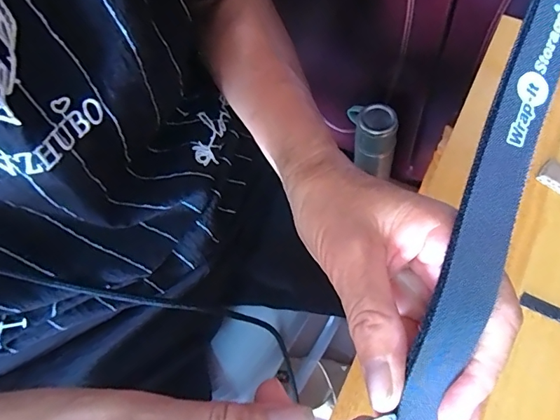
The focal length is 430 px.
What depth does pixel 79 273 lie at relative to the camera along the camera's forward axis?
10.85 inches

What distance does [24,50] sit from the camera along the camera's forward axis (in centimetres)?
19.0

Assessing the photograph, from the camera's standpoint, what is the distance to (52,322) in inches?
11.44

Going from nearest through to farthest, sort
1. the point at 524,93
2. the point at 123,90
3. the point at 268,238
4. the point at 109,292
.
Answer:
the point at 524,93 → the point at 123,90 → the point at 109,292 → the point at 268,238

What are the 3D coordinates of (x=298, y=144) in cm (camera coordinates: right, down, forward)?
(1.1, -3.3, 22.5)

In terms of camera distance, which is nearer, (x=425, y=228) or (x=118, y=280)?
(x=425, y=228)

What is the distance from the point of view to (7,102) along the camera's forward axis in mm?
184

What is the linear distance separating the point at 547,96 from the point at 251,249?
1.038 feet

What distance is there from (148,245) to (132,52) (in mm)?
124

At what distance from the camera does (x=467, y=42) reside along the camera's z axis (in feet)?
1.729

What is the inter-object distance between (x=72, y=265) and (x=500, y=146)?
243 millimetres

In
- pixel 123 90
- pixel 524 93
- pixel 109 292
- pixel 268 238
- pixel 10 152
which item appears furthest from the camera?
pixel 268 238

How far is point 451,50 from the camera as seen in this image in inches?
21.66

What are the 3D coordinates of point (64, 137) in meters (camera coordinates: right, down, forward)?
(-0.093, -0.031, 0.213)

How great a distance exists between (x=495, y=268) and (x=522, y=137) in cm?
5.2

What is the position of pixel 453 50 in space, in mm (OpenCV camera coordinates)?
(231, -208, 548)

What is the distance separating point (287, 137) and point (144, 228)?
12.3 centimetres

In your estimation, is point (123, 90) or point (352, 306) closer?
point (352, 306)

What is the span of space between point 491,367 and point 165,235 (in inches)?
8.91

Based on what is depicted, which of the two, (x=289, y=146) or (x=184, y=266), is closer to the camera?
(x=289, y=146)

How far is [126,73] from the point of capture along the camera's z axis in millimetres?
226

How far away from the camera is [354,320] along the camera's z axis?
0.517 feet

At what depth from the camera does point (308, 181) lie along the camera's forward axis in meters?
0.201
